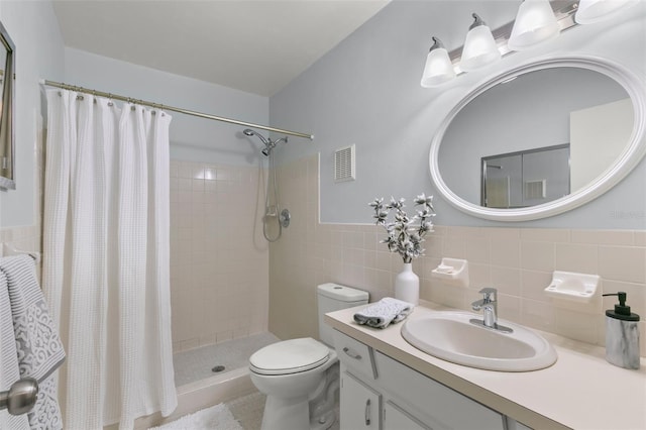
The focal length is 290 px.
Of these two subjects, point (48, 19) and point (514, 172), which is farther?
point (48, 19)

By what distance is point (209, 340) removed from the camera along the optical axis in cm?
255

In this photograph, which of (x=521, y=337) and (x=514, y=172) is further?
(x=514, y=172)

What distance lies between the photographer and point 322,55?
2158 millimetres

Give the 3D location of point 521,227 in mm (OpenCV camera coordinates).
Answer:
(756, 48, 1095)

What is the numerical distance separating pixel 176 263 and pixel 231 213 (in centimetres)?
63

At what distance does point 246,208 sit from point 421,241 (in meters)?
1.86

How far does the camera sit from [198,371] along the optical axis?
6.97 ft

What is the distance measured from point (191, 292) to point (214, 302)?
23 centimetres

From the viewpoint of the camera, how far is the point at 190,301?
2471 mm

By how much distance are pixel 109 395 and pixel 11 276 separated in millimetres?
1246

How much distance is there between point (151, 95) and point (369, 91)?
5.92 ft

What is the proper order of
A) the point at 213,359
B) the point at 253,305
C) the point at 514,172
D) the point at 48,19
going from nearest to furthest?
the point at 514,172 < the point at 48,19 < the point at 213,359 < the point at 253,305

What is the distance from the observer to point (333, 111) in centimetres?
205

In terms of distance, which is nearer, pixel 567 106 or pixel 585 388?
pixel 585 388

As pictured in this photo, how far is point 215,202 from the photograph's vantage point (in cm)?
261

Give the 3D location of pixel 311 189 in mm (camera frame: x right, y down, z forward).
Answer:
(-91, -202, 2252)

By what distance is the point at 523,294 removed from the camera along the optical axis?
109 cm

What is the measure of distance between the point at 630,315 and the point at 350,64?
6.00 ft

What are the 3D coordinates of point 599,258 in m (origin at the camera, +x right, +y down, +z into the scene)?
(0.88, 0.14, 0.92)

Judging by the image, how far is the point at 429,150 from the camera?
140 centimetres

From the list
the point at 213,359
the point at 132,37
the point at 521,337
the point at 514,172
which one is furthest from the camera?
the point at 213,359

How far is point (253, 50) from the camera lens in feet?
6.91
